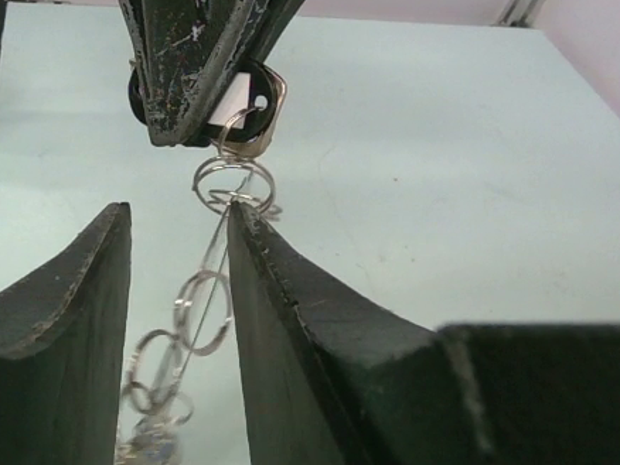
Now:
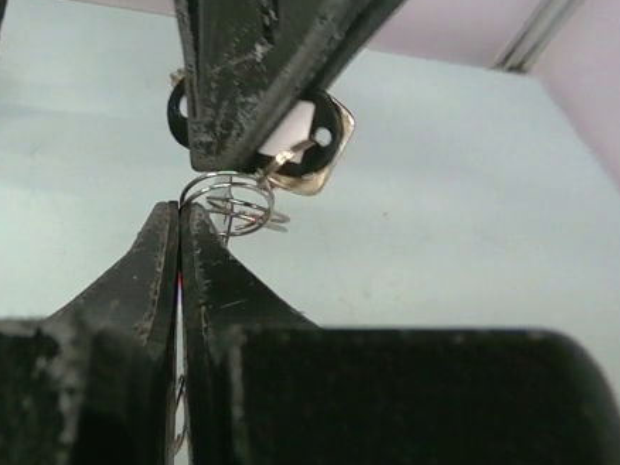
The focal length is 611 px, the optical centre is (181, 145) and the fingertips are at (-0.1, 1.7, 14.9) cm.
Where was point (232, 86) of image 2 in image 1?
[176, 66]
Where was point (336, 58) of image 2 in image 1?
[265, 30]
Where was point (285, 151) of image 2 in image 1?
[230, 120]
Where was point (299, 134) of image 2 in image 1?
[241, 103]
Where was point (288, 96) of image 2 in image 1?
[224, 70]
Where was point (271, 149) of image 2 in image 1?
[219, 119]
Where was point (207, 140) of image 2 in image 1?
[160, 117]
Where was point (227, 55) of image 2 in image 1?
[168, 39]
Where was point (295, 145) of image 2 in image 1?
[237, 113]
